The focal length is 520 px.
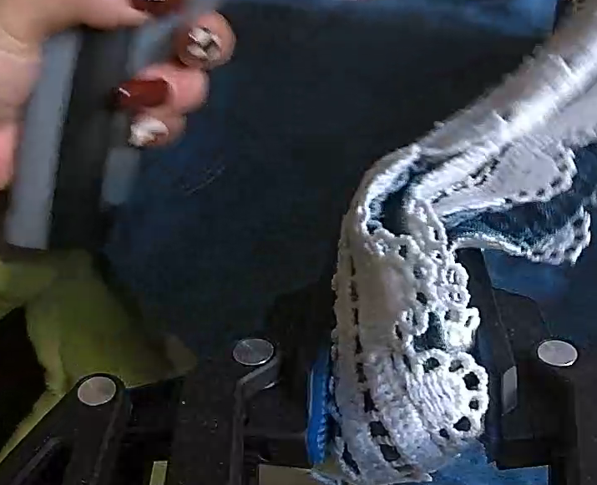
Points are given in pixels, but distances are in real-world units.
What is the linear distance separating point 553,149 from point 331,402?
0.074 m

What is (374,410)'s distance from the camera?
82 mm

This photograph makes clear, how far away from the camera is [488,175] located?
10.7 cm

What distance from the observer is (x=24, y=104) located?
0.132 m

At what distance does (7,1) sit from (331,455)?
0.135m

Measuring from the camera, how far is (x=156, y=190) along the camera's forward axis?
0.224 meters

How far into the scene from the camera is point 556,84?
10.4 centimetres

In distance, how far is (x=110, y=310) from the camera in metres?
0.221

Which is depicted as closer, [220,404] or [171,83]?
[220,404]

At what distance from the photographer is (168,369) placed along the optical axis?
21.6 cm

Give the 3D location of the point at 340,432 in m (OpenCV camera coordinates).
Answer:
(0.006, 0.034, 0.086)

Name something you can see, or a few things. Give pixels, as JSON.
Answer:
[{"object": "white lace hem", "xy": [508, 133]}, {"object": "pants", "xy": [331, 133]}]

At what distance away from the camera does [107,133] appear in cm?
14.2

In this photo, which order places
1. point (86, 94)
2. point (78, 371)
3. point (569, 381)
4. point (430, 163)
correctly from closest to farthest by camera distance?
point (569, 381)
point (430, 163)
point (86, 94)
point (78, 371)

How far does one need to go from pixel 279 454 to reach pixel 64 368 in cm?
16.7

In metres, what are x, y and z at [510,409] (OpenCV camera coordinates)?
(0.032, 0.028, 0.073)

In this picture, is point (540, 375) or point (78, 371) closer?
point (540, 375)
